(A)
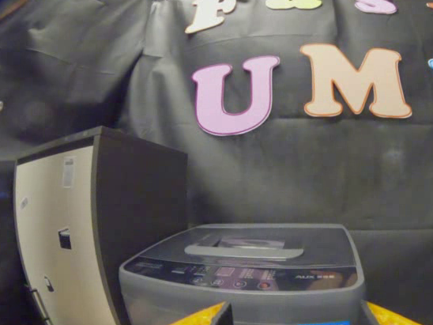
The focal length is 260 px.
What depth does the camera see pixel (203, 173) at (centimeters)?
82.2

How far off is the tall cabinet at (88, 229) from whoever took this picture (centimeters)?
33.0

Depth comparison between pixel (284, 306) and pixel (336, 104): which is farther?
pixel (336, 104)

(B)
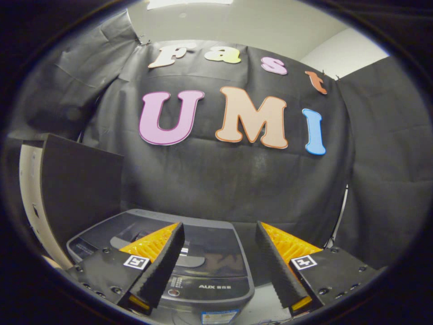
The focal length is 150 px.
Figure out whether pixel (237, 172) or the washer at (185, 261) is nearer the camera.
washer at (185, 261)

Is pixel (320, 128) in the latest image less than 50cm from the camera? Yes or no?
no

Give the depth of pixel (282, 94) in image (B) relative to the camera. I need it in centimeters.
63.5

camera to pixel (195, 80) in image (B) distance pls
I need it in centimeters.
60.6

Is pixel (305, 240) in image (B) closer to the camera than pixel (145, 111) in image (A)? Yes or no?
yes

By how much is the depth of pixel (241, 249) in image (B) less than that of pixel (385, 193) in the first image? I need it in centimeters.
32.6

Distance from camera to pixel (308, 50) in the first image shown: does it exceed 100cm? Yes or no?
no

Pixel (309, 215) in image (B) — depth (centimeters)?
57.4

